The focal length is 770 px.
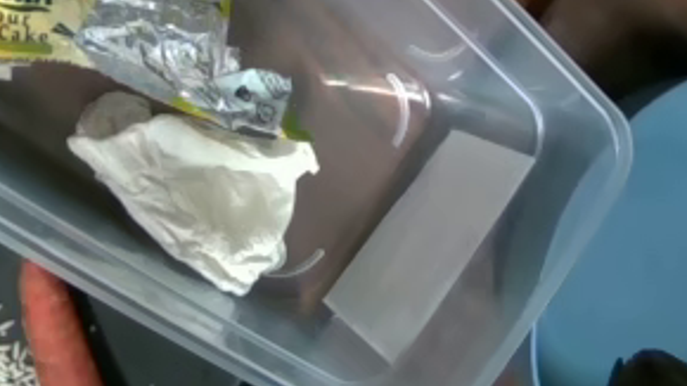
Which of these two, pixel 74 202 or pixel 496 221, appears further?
pixel 496 221

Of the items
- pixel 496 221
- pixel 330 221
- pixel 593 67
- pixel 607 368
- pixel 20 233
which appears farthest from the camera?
pixel 607 368

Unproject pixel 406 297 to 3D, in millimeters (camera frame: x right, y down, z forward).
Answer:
(22, 39, 300)

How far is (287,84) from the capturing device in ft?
0.796

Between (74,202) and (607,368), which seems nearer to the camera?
(74,202)

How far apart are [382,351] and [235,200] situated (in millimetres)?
78

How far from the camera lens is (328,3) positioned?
307 mm

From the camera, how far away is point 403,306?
0.296 m

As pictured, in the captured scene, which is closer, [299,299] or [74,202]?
[74,202]

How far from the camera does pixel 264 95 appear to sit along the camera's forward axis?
237mm

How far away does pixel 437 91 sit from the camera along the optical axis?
0.330 m

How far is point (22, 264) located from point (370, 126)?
15.1cm

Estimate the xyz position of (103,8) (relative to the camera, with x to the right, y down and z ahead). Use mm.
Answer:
(-76, -59, 233)

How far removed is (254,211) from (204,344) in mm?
69

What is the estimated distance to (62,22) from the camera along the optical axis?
0.229 metres

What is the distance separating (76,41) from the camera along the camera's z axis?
0.765 feet

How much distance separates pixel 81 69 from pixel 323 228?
0.404ft

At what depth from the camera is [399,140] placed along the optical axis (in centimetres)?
33.7

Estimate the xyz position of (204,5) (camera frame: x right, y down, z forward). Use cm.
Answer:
(-4.7, -6.3, 25.2)

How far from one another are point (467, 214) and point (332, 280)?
0.071 metres

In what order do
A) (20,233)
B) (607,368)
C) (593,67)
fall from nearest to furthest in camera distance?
(20,233), (593,67), (607,368)

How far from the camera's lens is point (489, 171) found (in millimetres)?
303

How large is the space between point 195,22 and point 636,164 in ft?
0.800
